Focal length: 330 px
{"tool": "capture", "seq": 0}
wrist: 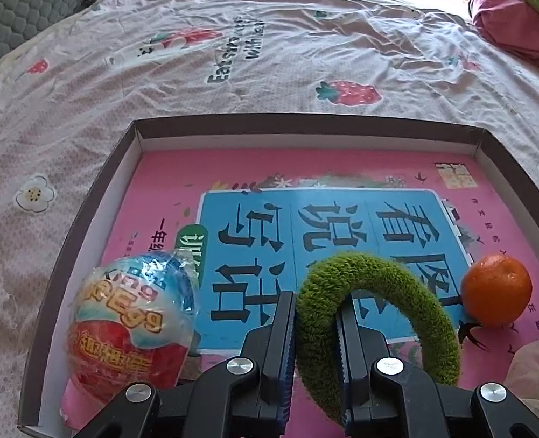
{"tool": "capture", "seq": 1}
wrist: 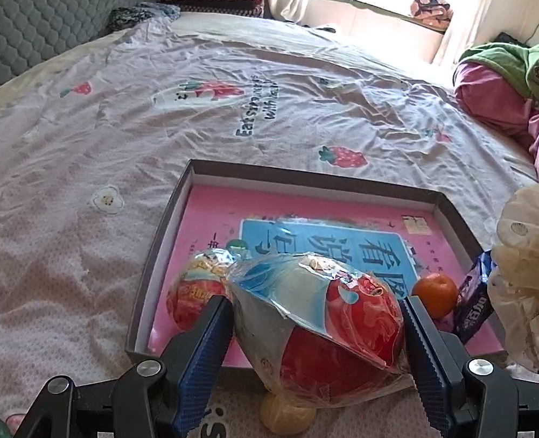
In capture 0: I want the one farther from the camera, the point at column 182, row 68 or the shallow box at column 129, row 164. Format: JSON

{"value": "point at column 182, row 68"}

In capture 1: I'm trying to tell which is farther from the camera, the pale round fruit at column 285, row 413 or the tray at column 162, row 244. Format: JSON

{"value": "tray"}

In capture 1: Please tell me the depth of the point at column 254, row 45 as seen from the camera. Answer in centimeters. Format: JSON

{"value_cm": 91.3}

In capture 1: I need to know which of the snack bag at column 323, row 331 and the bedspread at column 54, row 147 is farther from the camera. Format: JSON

{"value": "bedspread"}

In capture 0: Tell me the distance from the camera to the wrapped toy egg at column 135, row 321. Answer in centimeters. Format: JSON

{"value_cm": 11.0}

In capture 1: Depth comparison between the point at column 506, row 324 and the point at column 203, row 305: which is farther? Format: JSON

{"value": "point at column 203, row 305"}

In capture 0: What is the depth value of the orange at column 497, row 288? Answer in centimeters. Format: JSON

{"value_cm": 13.3}

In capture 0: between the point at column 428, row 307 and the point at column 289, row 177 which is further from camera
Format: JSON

{"value": "point at column 289, row 177"}

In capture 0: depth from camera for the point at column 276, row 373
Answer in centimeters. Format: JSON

{"value_cm": 7.8}

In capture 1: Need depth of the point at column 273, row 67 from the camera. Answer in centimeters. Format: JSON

{"value_cm": 70.6}

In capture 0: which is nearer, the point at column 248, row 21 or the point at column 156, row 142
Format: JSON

{"value": "point at column 156, row 142"}

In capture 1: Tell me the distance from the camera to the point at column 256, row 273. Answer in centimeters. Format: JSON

{"value_cm": 11.3}

